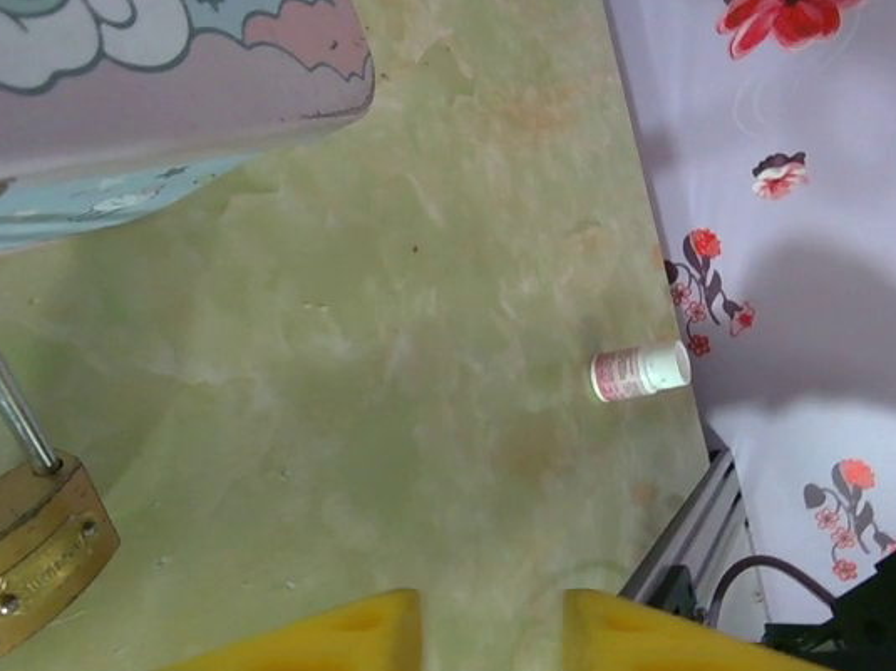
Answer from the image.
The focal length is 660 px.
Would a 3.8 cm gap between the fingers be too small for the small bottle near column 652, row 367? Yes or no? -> No.
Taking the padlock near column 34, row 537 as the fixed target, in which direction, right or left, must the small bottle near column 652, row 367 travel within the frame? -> left
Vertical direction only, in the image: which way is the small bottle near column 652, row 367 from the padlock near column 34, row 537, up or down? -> up
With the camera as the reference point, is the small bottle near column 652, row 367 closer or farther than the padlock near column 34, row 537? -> farther
